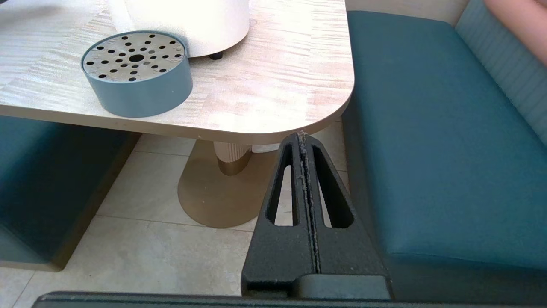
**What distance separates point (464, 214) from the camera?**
Roughly 0.583 m.

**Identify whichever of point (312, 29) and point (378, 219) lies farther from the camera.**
I'd go with point (378, 219).

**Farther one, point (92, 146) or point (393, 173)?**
Point (92, 146) is further away.

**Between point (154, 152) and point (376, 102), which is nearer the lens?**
Point (376, 102) is nearer.

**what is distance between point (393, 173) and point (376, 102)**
Just about 0.262 m.

